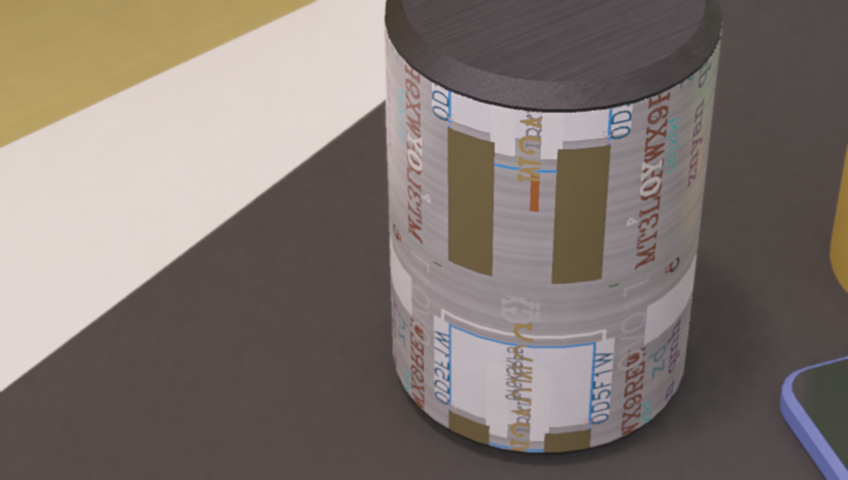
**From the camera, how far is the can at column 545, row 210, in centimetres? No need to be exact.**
39 cm

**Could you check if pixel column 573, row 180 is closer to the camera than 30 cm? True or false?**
false

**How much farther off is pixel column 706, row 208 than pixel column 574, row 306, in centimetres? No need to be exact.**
11 cm

